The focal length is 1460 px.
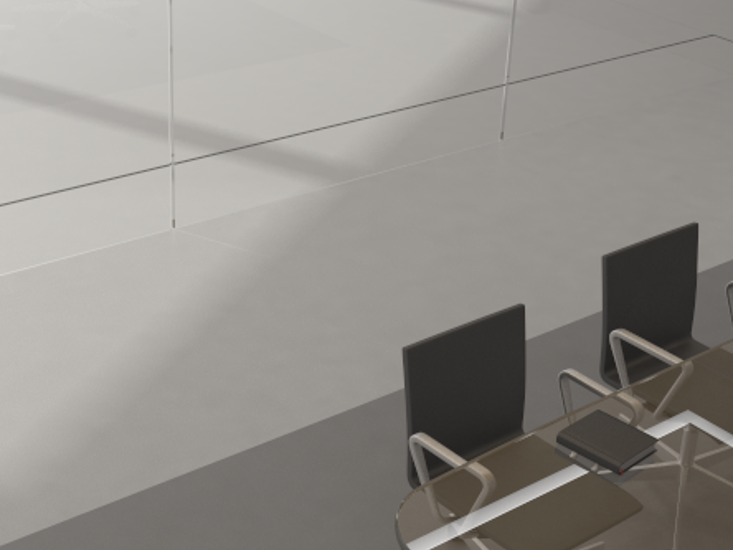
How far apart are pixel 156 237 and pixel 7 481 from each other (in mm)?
1755

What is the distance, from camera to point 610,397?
3636 millimetres

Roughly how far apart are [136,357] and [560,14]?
304 cm

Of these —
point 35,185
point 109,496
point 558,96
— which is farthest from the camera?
point 558,96

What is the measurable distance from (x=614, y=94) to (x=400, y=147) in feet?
4.82

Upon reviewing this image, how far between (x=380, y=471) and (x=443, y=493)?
1.34m

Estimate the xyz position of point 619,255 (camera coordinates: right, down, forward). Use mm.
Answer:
(734, -57, 4213)

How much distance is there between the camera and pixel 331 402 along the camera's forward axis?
4.92 metres

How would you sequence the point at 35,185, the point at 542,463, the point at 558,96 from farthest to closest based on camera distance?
the point at 558,96 → the point at 35,185 → the point at 542,463

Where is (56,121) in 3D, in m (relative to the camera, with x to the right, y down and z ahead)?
(-1.15, -0.57, 5.52)

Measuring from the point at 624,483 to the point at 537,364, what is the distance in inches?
75.3

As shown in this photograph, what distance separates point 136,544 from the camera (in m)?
4.19

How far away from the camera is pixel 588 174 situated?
6.83 metres

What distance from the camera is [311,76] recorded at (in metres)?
6.23

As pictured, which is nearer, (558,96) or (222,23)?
(222,23)

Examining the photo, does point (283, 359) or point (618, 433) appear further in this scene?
point (283, 359)

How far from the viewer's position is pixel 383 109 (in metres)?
6.58

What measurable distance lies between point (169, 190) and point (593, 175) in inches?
80.4

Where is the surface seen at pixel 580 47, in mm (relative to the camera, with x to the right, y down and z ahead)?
(1064, -1131, 7270)

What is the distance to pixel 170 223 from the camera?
6049 millimetres

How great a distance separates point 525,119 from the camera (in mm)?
7218

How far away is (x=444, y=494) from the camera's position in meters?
3.23

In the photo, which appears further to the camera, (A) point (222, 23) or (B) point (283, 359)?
(A) point (222, 23)
